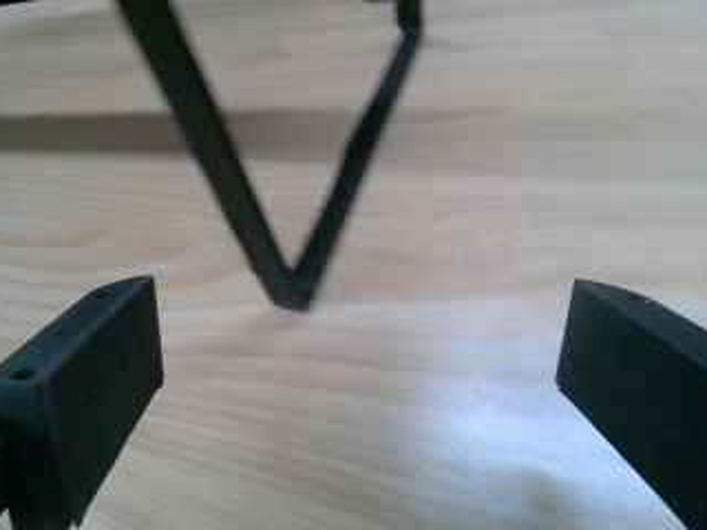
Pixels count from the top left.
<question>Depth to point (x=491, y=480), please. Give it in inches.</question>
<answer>5.4</answer>
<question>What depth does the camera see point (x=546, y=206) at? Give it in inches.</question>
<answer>7.7</answer>
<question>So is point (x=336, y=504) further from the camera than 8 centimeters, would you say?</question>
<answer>yes</answer>
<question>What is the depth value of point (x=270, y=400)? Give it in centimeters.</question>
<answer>16.2</answer>
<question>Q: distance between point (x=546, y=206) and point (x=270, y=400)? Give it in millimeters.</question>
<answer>130</answer>
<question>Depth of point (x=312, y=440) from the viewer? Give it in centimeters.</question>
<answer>15.1</answer>
